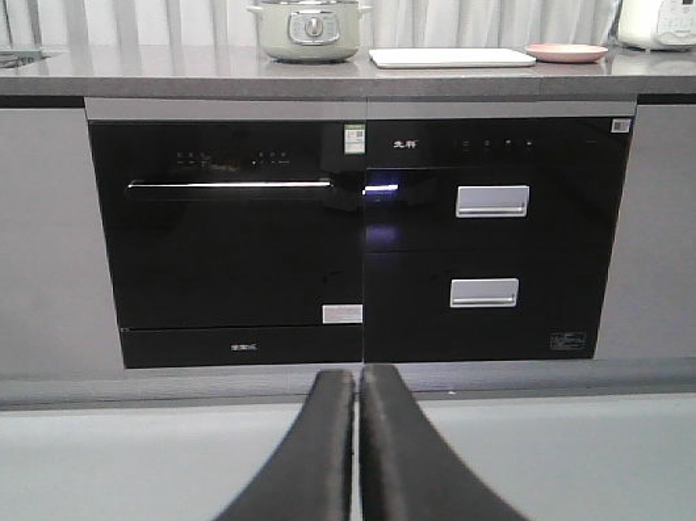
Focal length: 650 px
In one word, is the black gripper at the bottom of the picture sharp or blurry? Blurry
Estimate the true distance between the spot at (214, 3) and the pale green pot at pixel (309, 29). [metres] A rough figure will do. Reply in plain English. Close to 0.6 meters.
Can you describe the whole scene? A kitchen counter with a dark grey top runs across the upper part of the view, with a pale pot, a flat white item and a pinkish dish on it. Below it are glossy black built-in appliances with silver handles, set between plain grey cabinet panels. A dark gripper reaches up from the bottom over a pale floor.
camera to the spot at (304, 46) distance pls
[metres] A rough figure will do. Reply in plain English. It's about 1.5 meters away.
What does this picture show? It shows black built-in kitchen appliances under a grey countertop that holds a pot, a flat white board or tray and a pink plate.
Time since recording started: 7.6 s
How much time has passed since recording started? 7.6 seconds
